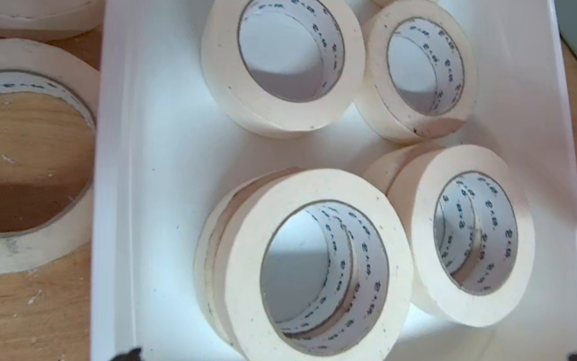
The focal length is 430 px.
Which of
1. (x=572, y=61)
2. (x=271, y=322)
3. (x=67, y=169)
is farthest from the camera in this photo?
(x=572, y=61)

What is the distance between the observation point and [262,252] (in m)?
0.24

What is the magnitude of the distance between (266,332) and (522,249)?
0.20 m

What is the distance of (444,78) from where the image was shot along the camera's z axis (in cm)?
36.6

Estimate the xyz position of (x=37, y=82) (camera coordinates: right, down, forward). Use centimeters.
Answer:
(-13.8, -5.3, 25.7)

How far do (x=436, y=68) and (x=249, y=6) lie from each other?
7.02 inches

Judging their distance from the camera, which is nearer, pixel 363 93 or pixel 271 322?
pixel 271 322

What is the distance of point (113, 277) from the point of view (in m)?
0.20

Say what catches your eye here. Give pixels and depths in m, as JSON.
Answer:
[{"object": "storage box", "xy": [152, 157], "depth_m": 0.291}]

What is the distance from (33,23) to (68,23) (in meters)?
0.02

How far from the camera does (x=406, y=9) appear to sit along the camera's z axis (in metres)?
0.34

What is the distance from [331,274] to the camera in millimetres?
314

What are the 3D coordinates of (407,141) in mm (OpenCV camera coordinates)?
(98, -30, 339)

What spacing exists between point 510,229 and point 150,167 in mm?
256

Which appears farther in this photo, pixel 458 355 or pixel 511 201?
pixel 458 355

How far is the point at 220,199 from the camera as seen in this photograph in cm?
30.5

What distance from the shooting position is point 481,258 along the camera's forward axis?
32.5 cm

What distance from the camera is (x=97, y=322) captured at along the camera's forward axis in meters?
0.20
